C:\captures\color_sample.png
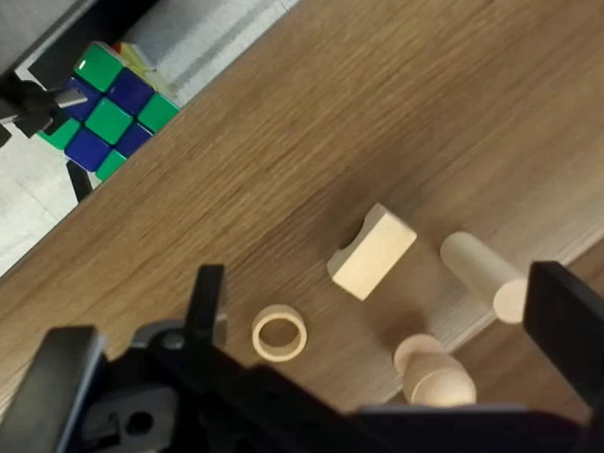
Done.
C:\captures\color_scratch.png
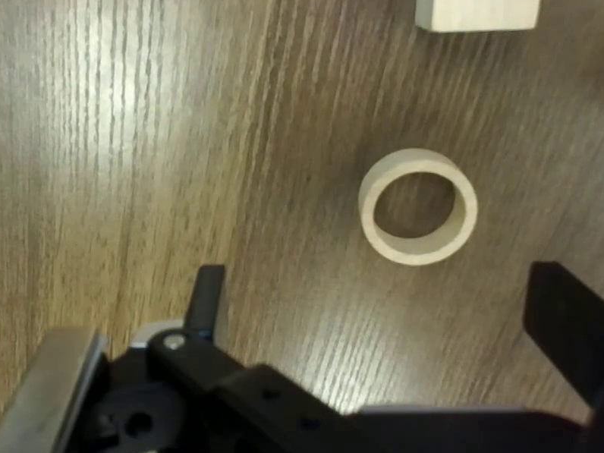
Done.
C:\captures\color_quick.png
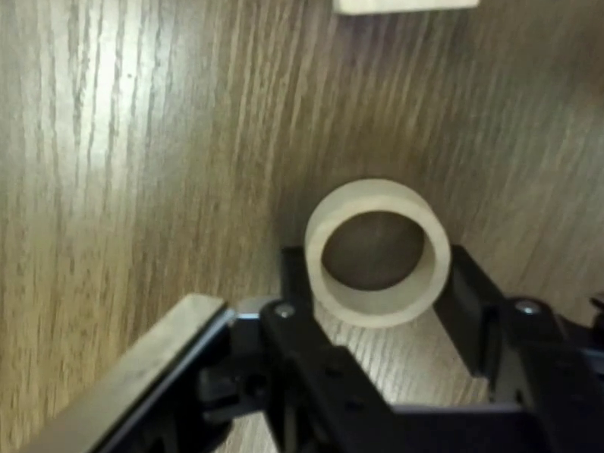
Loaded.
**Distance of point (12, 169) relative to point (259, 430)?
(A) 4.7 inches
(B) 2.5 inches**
A

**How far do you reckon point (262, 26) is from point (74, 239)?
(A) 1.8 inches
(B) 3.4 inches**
B

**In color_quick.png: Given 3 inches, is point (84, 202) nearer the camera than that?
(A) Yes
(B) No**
B

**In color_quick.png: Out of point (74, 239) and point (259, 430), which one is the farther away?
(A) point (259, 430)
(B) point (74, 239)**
A

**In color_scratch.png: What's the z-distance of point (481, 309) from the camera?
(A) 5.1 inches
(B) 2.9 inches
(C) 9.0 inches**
C

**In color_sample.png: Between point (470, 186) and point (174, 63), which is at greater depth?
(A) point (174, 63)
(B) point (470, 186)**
A

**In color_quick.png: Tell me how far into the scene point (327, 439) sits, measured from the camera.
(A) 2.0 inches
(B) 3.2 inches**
B

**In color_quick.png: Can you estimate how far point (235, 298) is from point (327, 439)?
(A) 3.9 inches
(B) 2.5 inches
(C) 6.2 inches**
A

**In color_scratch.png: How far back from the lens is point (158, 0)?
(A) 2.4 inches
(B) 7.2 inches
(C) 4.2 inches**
B

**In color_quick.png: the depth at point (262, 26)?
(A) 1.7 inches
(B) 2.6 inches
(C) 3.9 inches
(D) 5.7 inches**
D

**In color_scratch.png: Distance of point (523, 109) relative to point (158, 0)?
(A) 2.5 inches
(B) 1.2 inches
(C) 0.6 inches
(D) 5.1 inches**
D

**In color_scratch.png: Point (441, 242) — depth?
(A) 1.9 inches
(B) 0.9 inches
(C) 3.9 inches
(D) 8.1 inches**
D

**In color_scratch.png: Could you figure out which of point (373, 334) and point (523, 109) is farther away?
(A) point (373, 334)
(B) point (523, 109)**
A

